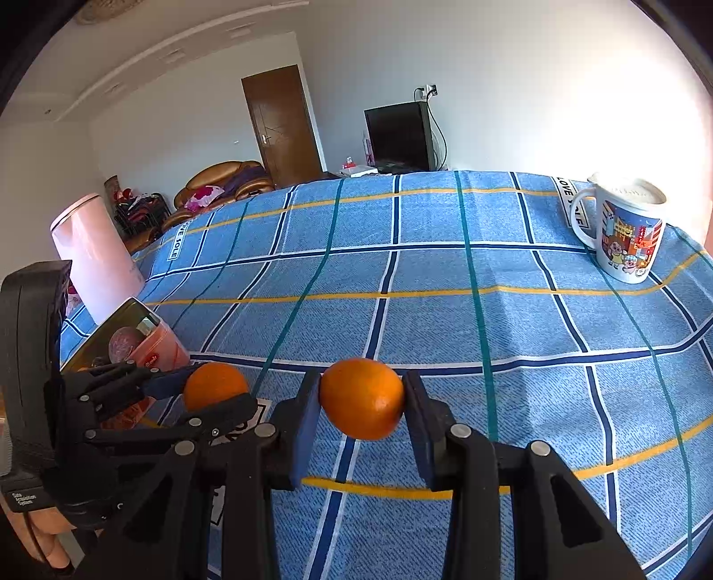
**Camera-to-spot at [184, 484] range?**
Looks like 0.05m.

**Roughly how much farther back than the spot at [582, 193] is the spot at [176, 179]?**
Close to 2.86m.

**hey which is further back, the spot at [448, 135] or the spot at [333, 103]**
My answer is the spot at [333, 103].

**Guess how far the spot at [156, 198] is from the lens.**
The camera is 2.93m from the spot at [156, 198].

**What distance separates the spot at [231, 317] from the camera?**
Depth: 0.25m.

